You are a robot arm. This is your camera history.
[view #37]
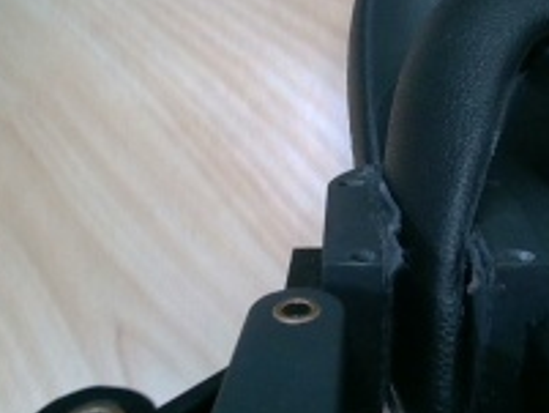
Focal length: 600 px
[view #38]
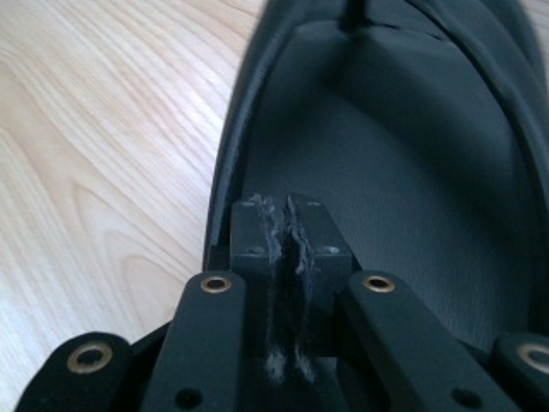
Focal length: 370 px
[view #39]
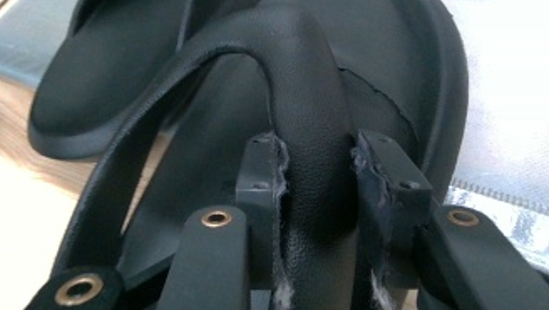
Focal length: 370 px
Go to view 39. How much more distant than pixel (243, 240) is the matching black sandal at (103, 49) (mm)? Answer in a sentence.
The depth gap between pixel (243, 240) and the farther matching black sandal at (103, 49) is 132 mm.

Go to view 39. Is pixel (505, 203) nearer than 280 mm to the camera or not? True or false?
true

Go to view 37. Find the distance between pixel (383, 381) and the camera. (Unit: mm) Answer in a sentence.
The distance from the camera to pixel (383, 381) is 78 mm.

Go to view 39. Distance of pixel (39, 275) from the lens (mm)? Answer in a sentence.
From where the picture was taken, pixel (39, 275) is about 186 mm away.

